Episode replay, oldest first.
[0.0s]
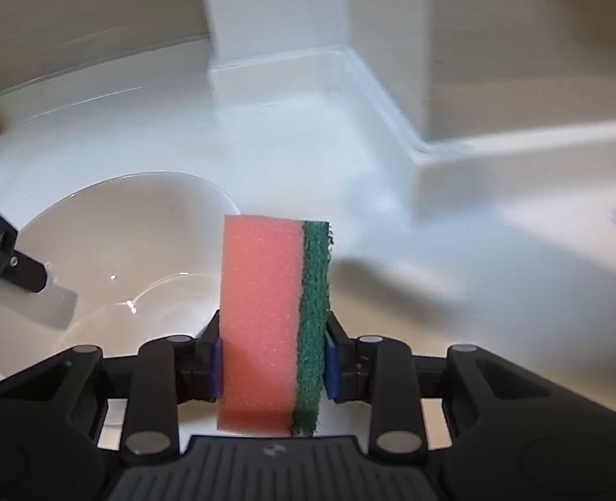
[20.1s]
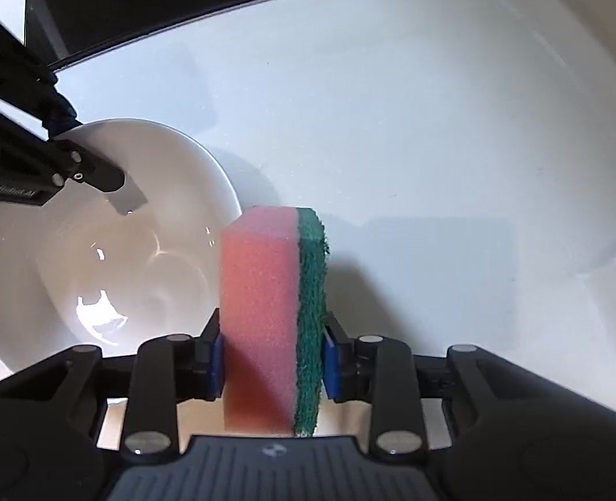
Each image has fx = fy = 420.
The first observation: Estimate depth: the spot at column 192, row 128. About 44.7 centimeters.
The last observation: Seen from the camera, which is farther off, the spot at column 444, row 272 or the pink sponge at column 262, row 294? The spot at column 444, row 272.
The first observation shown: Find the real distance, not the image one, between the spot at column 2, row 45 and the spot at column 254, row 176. About 48.5 centimeters.
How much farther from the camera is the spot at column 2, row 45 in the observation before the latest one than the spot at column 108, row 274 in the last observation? 21.2 centimeters.
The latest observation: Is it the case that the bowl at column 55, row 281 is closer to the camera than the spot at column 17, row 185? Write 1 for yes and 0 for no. 0
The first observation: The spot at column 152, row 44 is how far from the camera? About 53.0 centimeters.
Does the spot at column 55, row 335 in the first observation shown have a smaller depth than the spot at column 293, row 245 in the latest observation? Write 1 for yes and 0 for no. 0
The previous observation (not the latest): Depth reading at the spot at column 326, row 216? About 32.2 centimeters.
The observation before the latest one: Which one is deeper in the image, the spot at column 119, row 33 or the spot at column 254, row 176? The spot at column 119, row 33.
